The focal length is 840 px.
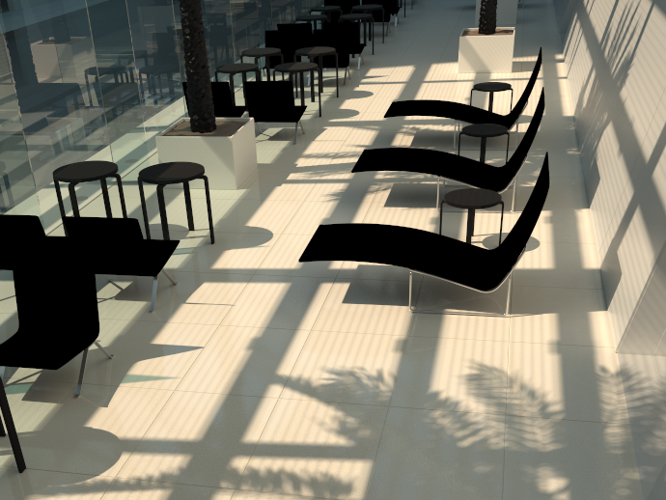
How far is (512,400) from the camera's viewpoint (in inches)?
237

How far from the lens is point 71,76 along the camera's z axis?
10.3m

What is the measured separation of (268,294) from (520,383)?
2.65 meters

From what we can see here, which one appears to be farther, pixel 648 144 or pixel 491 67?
pixel 491 67

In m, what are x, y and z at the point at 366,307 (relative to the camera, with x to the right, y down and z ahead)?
(0.30, 0.51, 7.58)

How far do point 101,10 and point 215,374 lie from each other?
5901 millimetres

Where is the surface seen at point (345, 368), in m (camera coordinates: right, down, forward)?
(0.10, 0.91, 6.55)

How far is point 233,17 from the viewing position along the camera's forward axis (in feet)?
53.2

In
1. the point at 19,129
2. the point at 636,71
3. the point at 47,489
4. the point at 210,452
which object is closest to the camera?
the point at 47,489

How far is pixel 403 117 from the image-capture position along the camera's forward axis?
1417 centimetres

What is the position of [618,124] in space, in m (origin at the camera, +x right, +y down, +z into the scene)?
(3.04, -1.29, 9.64)

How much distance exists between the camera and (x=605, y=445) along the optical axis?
5.46 metres

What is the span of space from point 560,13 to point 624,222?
15.9m

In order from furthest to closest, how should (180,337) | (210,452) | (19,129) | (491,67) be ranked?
(491,67)
(19,129)
(180,337)
(210,452)

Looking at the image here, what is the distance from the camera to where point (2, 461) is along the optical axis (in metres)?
5.46

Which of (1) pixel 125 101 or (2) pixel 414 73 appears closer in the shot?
(1) pixel 125 101

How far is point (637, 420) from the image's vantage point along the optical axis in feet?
18.8

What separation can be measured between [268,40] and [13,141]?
9531 mm

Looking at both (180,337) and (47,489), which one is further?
(180,337)

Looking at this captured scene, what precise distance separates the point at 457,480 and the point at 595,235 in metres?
4.54

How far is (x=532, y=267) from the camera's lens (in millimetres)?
8282

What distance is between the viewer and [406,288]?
794cm

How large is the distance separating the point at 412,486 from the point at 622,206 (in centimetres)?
413
